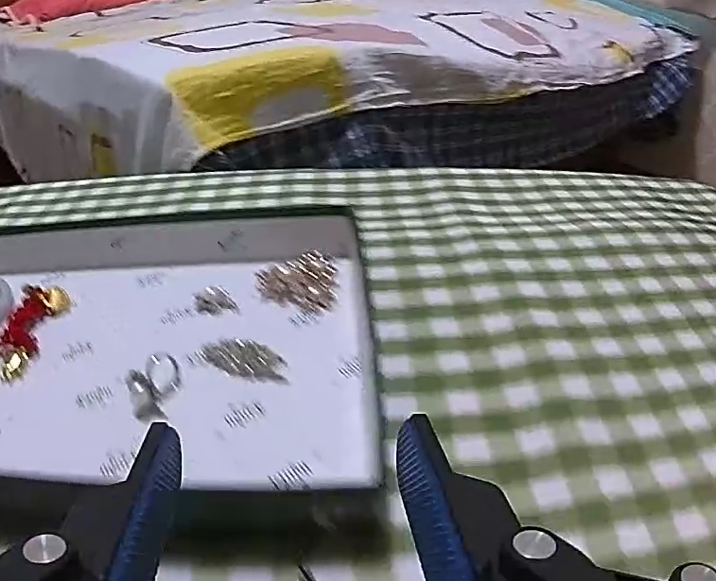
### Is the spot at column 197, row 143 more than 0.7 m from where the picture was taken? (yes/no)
no

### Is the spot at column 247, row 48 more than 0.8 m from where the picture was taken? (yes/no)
no

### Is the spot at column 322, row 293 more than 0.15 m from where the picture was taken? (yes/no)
yes

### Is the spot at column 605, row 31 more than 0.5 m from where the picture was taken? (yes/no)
yes

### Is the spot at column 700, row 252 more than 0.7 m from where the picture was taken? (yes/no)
no

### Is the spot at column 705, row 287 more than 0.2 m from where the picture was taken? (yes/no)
yes

